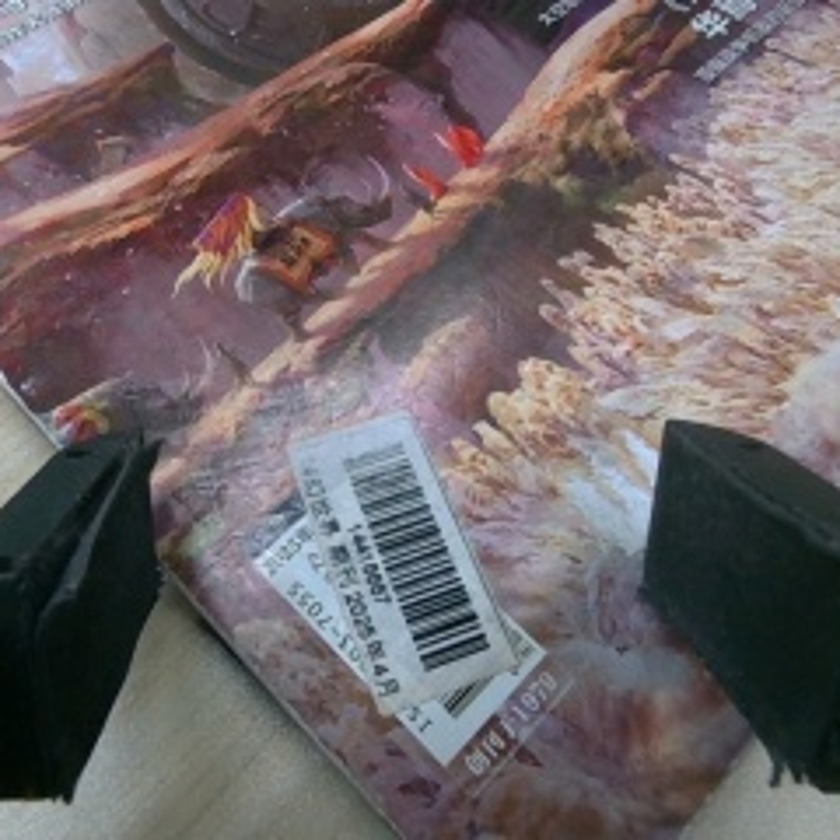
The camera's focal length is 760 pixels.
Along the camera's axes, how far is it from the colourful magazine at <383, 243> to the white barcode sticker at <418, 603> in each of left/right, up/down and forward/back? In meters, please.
Right 0.003 m, down 0.055 m and back 0.030 m

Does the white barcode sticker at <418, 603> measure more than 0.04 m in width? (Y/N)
N

